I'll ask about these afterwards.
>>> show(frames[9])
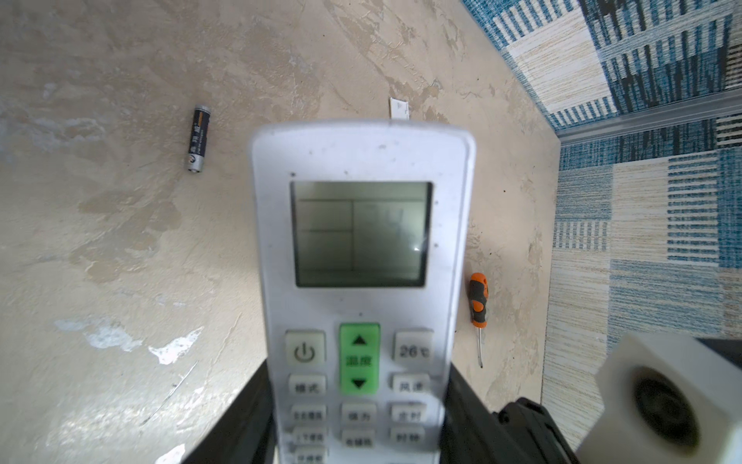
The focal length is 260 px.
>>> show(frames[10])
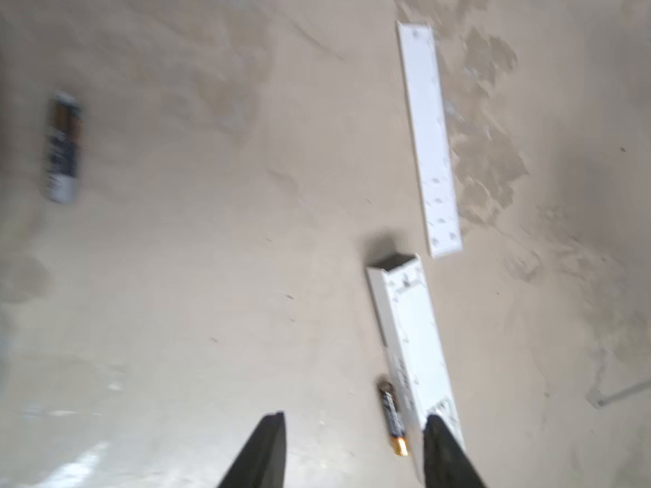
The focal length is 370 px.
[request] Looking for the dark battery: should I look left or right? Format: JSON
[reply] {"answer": "left"}
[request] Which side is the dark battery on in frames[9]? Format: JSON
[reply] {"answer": "left"}
